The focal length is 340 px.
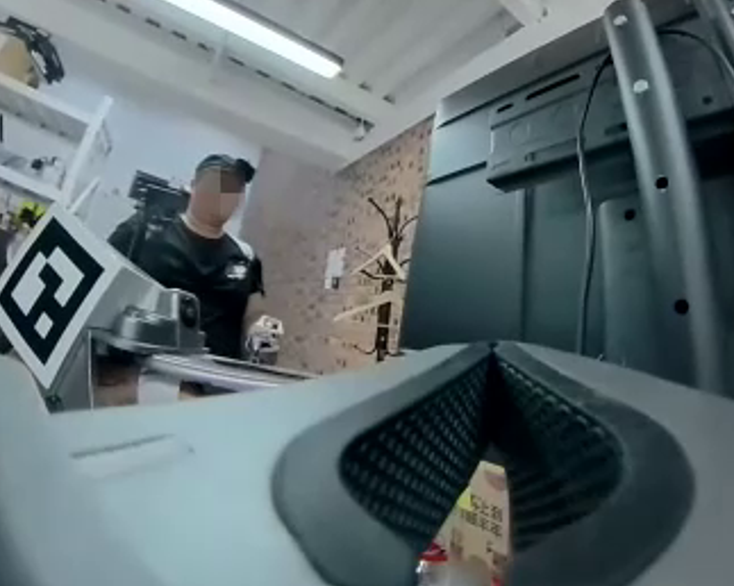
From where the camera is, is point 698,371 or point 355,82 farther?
point 355,82

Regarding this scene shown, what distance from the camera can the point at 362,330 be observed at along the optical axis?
7.333ft

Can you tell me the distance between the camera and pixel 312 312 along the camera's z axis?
9.897 feet

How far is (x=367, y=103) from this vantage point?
248.7 cm

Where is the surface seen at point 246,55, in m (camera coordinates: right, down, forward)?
(-1.024, -1.638, 2.260)

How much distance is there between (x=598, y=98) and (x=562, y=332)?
0.884 feet

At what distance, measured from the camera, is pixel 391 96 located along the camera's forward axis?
8.017 ft

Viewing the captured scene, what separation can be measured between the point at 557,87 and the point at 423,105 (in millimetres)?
1952

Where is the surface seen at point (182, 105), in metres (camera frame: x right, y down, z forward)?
(-1.537, -1.310, 2.490)

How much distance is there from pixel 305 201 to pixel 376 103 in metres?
1.552

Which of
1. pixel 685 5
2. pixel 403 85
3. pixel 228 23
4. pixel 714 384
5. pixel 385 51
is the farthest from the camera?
pixel 403 85

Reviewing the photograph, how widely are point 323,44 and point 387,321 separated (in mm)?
1863

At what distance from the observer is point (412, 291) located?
61.9 cm

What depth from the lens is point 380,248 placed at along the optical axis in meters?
2.183

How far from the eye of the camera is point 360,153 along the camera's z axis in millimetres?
2746

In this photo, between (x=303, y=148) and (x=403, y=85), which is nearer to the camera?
(x=403, y=85)

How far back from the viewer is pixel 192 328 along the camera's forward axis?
22.8 centimetres

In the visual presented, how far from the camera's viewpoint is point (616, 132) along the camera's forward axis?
0.789 ft

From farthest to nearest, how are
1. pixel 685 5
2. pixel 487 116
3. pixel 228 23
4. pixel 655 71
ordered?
pixel 228 23 > pixel 487 116 > pixel 685 5 > pixel 655 71

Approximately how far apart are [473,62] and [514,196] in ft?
5.560

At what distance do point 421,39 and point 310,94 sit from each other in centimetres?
115.4

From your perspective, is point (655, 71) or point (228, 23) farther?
point (228, 23)

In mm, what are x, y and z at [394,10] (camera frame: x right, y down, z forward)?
(36, -1582, 1572)
